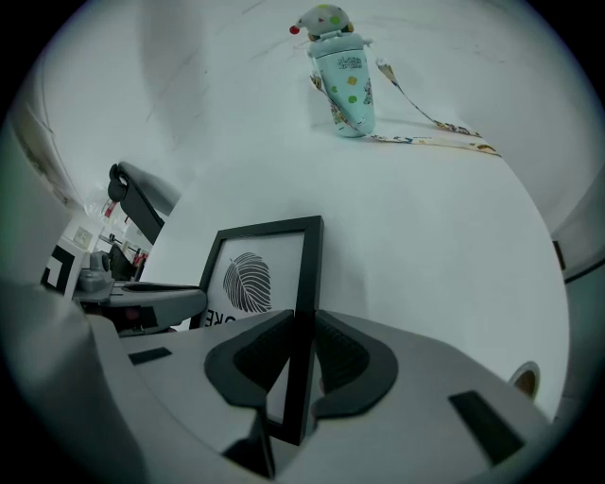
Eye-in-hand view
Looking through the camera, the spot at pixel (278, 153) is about 28.0 cm away.
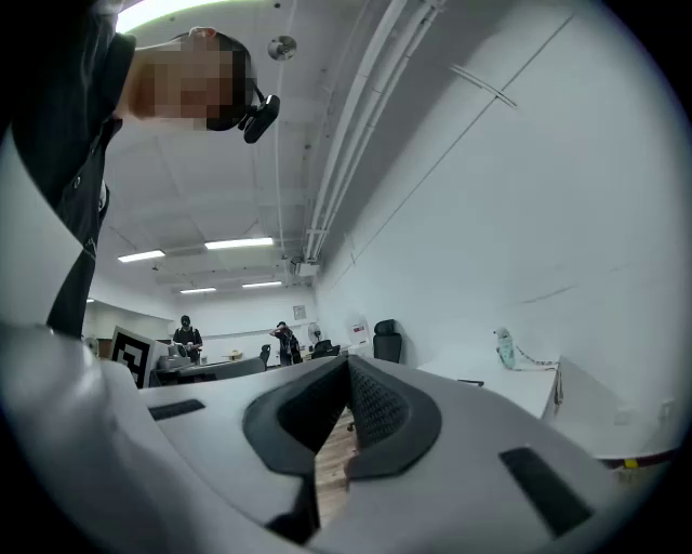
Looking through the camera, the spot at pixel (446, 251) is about 109.9 cm away.
